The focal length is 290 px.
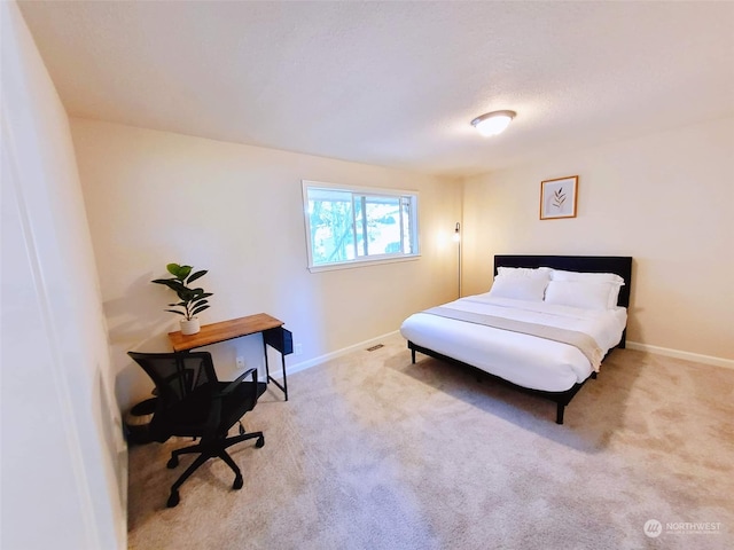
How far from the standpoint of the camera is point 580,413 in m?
2.21

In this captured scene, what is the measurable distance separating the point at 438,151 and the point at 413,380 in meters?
2.42

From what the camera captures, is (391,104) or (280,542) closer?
(280,542)

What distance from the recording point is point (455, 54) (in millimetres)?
1503

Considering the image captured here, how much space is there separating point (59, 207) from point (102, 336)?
3.11 feet

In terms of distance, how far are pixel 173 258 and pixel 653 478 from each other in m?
3.50

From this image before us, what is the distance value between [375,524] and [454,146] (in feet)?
10.2

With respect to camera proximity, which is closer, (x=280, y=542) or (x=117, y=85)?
(x=280, y=542)

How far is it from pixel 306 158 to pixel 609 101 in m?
2.58

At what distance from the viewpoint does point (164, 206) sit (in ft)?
7.61

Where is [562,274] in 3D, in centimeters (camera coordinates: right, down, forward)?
(232, -1, 344)

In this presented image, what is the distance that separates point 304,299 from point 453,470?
2066 mm

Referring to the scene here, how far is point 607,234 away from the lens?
3.32 metres

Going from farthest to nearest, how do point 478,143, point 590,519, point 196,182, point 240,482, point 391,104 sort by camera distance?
point 478,143 > point 196,182 > point 391,104 > point 240,482 > point 590,519

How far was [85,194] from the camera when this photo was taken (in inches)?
79.7

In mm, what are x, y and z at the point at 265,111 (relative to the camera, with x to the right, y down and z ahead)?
(-715, -1151, 2043)

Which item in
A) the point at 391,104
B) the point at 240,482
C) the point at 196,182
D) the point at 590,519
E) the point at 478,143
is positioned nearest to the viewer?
the point at 590,519

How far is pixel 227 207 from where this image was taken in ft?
8.57

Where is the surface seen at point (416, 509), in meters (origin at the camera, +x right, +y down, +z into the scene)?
(0.26, 1.23, 1.52)

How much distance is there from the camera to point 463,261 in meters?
4.83

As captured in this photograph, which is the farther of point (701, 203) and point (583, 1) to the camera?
point (701, 203)

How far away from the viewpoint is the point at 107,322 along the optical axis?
2125 millimetres

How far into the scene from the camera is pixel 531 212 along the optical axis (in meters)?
3.91
